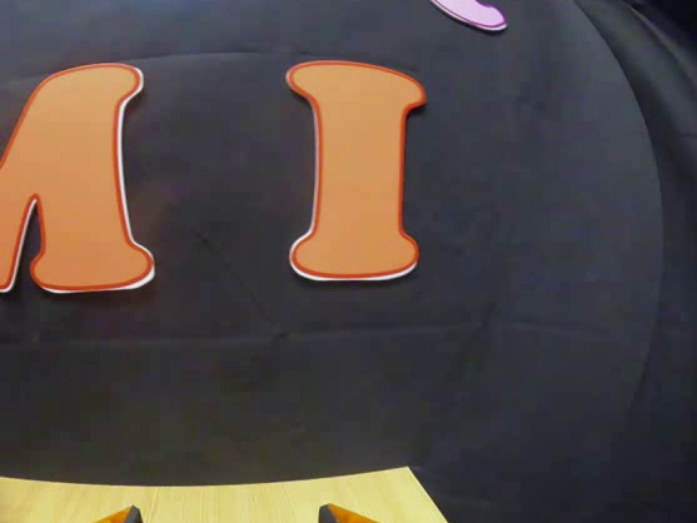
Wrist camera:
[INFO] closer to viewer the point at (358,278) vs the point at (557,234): point at (358,278)
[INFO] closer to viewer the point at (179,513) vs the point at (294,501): point at (179,513)
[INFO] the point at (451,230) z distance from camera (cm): 55
